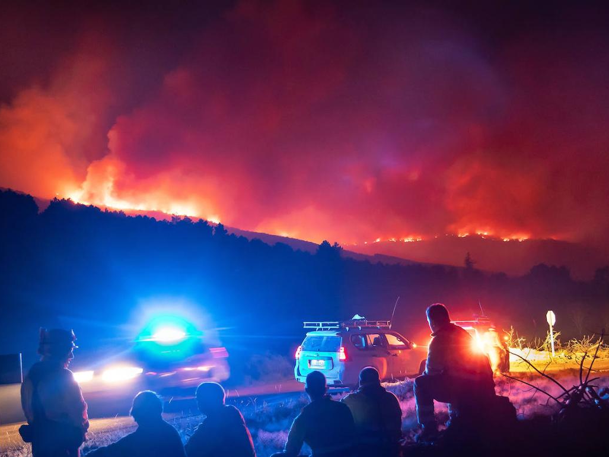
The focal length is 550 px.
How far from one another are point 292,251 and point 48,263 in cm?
2161

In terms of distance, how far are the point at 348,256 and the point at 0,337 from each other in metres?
43.2

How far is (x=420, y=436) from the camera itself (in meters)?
6.23

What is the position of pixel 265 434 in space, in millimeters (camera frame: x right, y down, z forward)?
(-611, 3197, 8544)

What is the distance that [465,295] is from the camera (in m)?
62.4

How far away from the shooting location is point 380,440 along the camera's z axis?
217 inches

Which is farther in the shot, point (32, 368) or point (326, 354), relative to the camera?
point (326, 354)

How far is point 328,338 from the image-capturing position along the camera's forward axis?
12517 millimetres

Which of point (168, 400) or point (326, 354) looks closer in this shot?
point (168, 400)

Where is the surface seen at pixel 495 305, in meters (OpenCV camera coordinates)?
(19.81, 7.99, 58.07)

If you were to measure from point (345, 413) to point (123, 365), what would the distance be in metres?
5.71

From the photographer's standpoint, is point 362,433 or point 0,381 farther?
point 0,381

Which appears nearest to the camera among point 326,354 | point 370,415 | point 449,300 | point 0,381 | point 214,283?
point 370,415

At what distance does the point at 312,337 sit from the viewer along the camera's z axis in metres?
12.8

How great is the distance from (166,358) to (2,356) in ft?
10.9

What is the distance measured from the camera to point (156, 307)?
31274 millimetres

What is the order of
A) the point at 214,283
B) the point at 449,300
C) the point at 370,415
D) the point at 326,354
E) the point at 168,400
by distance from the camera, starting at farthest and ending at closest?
the point at 449,300 > the point at 214,283 > the point at 326,354 > the point at 168,400 > the point at 370,415

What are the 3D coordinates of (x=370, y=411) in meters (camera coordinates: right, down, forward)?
(0.68, 1.88, 5.70)

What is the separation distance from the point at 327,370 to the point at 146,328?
161 inches

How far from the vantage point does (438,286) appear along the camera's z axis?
64.4m

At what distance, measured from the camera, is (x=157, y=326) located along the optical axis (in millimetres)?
10634

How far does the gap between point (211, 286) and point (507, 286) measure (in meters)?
44.2

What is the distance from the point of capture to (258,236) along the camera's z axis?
160 feet
